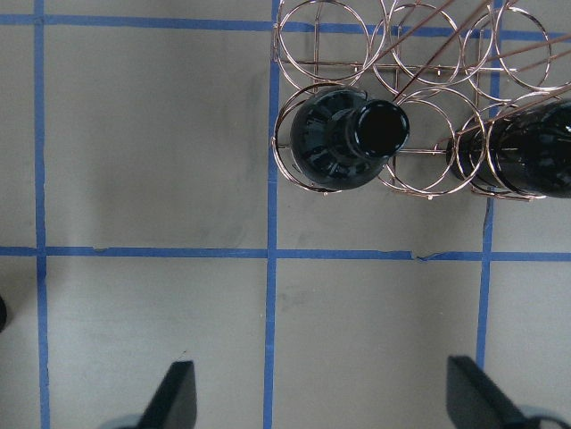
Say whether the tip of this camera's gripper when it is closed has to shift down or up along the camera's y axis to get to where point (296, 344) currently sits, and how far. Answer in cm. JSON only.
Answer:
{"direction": "down", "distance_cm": 8.6}

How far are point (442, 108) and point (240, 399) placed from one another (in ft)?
1.271

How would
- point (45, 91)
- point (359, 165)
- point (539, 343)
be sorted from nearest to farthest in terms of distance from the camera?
1. point (359, 165)
2. point (45, 91)
3. point (539, 343)

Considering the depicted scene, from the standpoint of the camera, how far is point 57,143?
0.432 meters

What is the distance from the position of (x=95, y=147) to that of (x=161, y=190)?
0.082 metres

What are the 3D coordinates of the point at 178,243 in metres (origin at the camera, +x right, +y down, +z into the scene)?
(-0.116, 0.031, 0.446)

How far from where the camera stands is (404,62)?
17.39 inches

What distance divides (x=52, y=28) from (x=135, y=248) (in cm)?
24.2

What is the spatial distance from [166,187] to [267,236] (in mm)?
119

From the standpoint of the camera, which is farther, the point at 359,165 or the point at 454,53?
the point at 454,53

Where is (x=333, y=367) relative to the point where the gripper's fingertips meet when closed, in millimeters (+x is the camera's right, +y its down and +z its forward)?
(39, 113, 303)

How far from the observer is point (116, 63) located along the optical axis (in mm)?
428

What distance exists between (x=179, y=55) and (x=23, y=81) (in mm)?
163

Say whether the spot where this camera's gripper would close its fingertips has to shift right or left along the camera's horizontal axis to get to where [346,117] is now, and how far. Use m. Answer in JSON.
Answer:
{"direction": "right", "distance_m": 0.020}

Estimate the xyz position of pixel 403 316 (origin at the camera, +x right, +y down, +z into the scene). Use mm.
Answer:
(130, 114, 462)

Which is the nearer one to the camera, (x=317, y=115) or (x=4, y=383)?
(x=317, y=115)

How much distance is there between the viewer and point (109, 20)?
1.393ft

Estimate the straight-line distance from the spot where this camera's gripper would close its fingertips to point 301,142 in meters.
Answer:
0.162

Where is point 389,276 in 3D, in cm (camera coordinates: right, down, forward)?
(11.3, 6.8, 45.8)

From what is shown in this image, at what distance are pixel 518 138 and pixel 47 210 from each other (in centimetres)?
44.7

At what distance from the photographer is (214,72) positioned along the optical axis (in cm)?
43.3

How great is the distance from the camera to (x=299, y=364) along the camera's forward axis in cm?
46.1

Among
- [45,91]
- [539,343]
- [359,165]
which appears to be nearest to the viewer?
[359,165]

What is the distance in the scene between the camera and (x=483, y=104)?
44.7 centimetres

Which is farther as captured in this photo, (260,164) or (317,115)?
(260,164)

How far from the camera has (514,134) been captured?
0.317 metres

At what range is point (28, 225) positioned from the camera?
0.437 m
